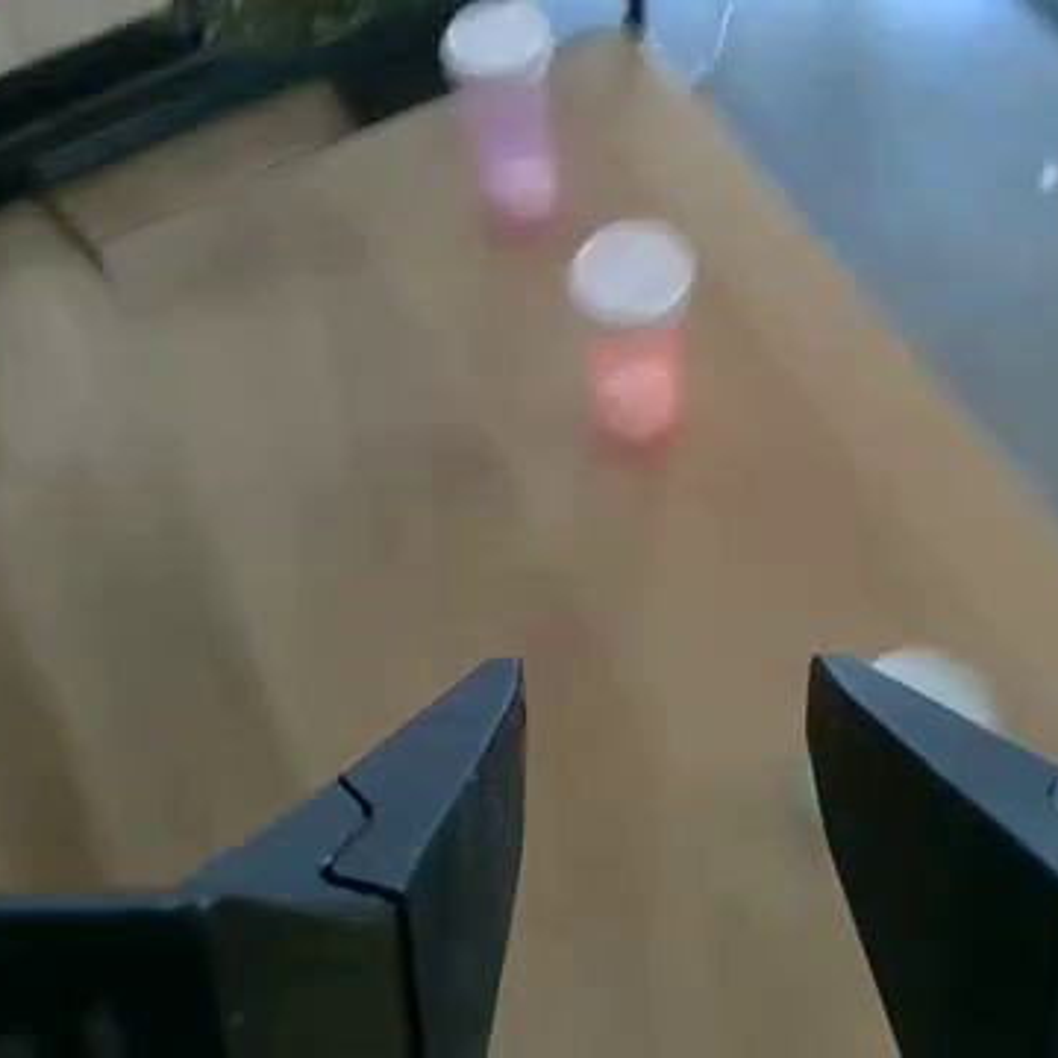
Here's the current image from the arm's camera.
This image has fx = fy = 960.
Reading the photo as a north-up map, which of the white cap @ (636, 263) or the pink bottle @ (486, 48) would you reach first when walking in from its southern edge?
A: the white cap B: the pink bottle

A: the white cap

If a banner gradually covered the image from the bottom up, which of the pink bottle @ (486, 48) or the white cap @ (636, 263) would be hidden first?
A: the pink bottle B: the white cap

B: the white cap

